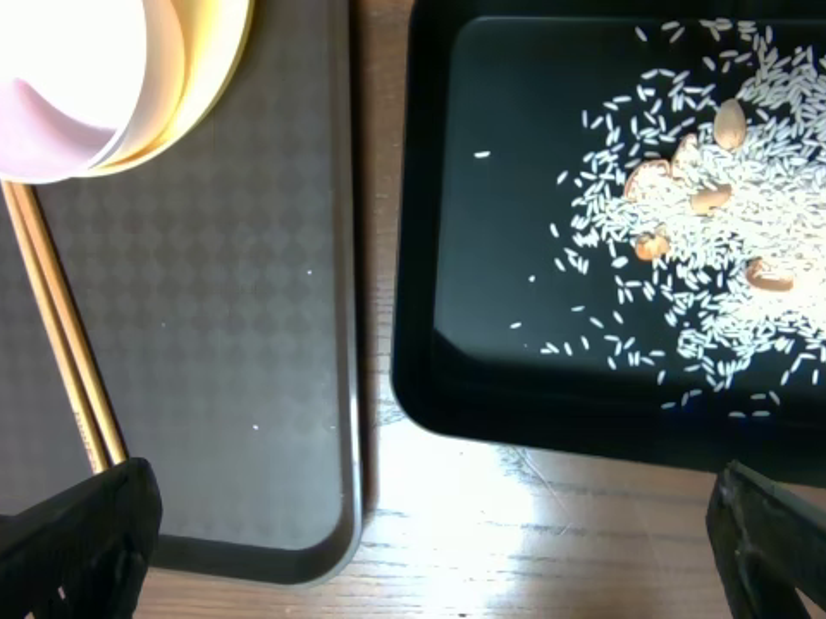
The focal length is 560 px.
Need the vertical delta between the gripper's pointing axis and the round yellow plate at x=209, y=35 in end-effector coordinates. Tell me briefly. Should be 7.9 cm up.
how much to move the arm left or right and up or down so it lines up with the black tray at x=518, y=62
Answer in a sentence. Translate 3.8 cm right and 6.7 cm up.
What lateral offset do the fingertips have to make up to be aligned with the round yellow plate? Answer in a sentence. It's 9.6 cm left.
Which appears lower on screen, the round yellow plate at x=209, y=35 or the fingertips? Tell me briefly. In the photo, the fingertips appear lower than the round yellow plate at x=209, y=35.
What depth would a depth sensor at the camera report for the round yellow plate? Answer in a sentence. It's 24.1 cm away.
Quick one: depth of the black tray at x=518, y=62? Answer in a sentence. That's 23.8 cm.
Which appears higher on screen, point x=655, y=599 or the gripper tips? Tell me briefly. The gripper tips are higher in the picture.
